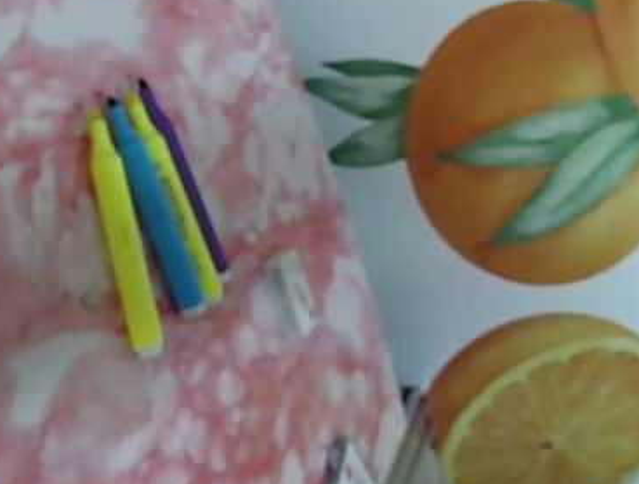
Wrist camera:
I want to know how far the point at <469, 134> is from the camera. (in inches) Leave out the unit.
26.4
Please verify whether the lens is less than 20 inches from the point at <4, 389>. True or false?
True
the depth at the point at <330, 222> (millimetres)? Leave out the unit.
616
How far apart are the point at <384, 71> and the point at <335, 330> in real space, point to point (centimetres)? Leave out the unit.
24.9
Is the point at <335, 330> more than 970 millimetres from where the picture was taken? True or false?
False
